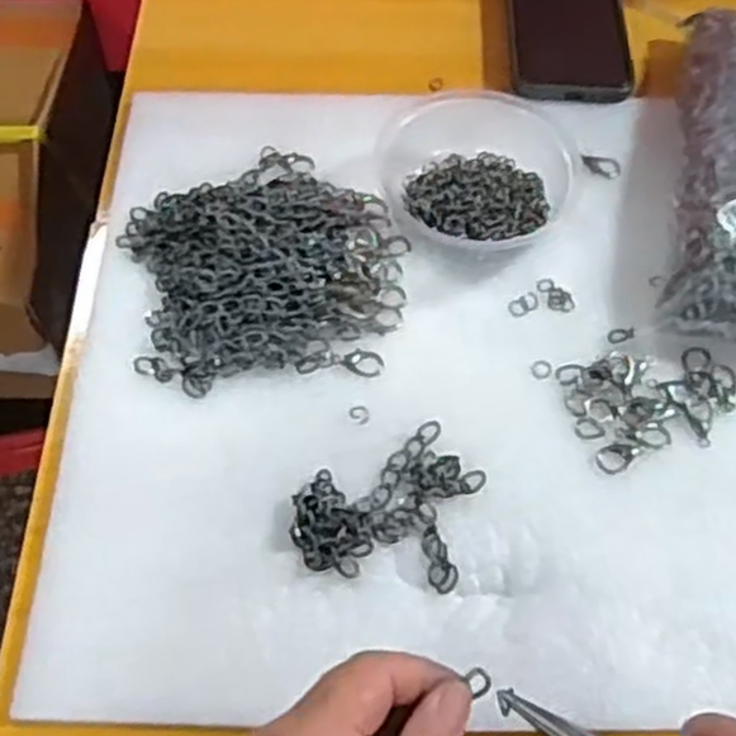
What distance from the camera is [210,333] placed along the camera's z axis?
492 millimetres

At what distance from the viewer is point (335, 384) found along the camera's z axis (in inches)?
19.21

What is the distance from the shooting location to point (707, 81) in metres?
0.555

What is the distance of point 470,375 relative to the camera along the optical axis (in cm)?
49.6

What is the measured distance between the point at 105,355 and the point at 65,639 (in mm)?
150

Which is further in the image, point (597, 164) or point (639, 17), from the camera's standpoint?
point (639, 17)

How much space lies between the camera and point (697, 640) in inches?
17.19

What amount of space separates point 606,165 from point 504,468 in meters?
0.218

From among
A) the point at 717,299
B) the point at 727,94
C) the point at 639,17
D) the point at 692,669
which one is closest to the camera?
the point at 692,669

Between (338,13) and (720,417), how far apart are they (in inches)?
15.83

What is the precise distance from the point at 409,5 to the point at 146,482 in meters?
0.415

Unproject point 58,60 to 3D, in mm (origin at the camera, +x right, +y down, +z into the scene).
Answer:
(-256, -256, 735)

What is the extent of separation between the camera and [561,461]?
47.3 cm

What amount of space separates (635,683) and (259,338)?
0.253 metres

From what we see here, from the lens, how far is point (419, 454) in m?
0.469

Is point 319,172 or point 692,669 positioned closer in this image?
point 692,669

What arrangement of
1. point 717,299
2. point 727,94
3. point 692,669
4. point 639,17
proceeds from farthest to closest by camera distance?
point 639,17
point 727,94
point 717,299
point 692,669

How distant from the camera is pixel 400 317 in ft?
1.679

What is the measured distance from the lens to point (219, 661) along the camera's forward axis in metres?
0.424

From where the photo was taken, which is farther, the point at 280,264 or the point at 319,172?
the point at 319,172

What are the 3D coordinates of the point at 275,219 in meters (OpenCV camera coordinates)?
(-0.053, -0.086, 0.514)

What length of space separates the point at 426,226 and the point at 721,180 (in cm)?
16.7

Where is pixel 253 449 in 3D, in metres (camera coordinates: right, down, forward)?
(-0.059, 0.041, 0.470)
